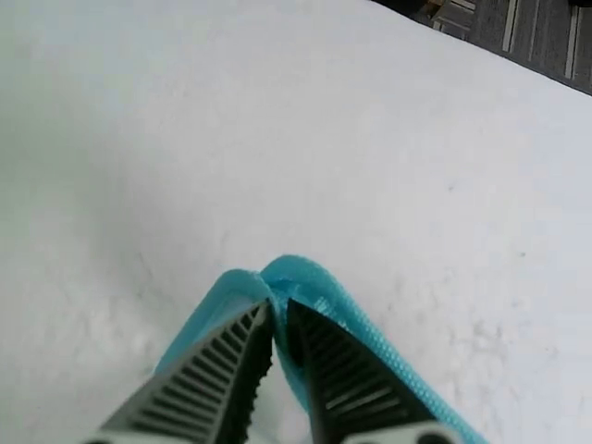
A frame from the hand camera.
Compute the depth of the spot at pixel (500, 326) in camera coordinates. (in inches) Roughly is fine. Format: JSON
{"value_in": 13}
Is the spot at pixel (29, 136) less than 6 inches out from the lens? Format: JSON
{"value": false}
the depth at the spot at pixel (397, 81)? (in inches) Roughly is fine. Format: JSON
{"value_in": 13}
